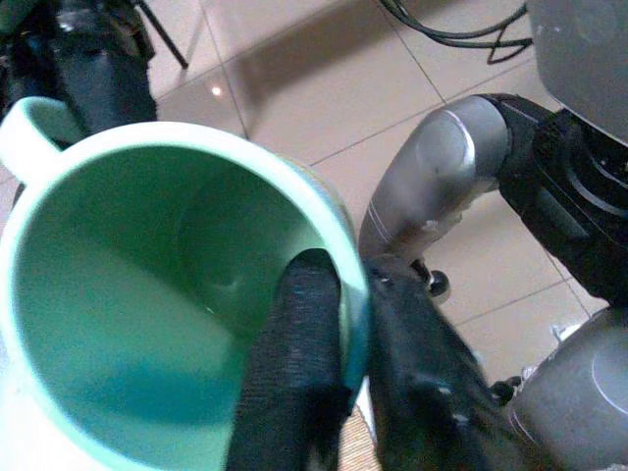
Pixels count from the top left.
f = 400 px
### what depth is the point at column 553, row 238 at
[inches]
approximately 12.1 inches

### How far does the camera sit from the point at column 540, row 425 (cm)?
approximately 34.1 centimeters

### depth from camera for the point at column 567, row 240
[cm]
approximately 29.6 centimeters

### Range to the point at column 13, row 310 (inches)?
approximately 3.4 inches

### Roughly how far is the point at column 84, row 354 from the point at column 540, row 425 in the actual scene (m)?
approximately 0.372 meters

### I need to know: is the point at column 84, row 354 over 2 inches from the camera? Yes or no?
yes

